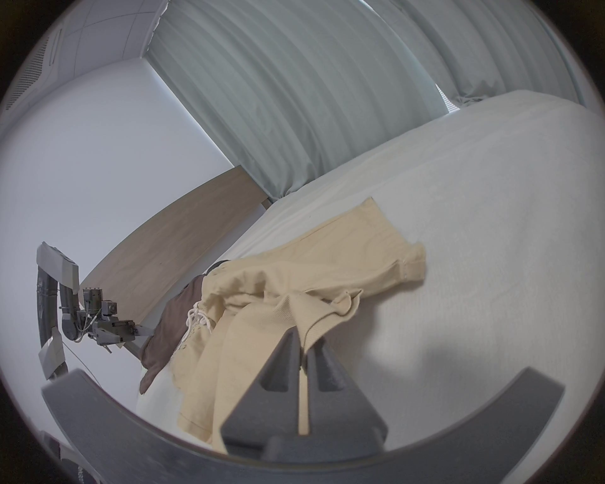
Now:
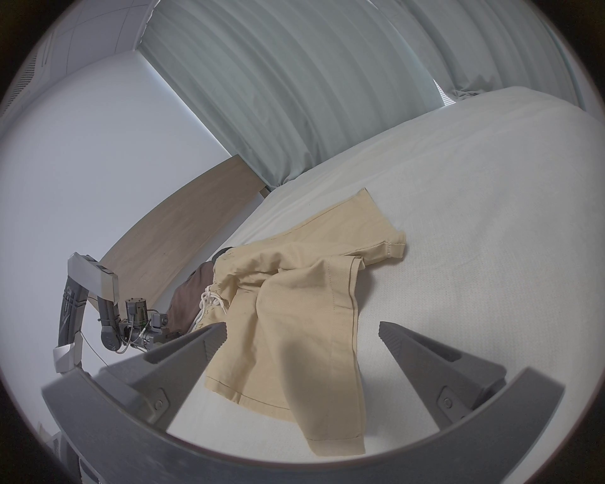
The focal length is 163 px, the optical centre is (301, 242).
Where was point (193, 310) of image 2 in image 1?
[181, 328]
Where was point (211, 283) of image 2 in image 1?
[199, 299]
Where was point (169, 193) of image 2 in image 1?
[169, 202]
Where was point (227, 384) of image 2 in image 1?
[200, 425]
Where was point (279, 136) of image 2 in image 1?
[281, 147]
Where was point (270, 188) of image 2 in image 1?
[272, 200]
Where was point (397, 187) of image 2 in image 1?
[408, 196]
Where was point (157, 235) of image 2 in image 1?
[154, 244]
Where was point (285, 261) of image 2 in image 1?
[269, 283]
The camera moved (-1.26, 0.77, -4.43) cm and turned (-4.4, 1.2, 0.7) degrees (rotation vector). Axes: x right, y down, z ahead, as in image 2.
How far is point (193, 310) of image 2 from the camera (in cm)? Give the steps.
Match in image 1: (181, 328)
Lens distortion: too large to triangulate
Depth by eye ≈ 40.6 cm
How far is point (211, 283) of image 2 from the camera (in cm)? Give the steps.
Match in image 1: (199, 299)
Lens distortion: too large to triangulate
Depth by eye ≈ 47.5 cm
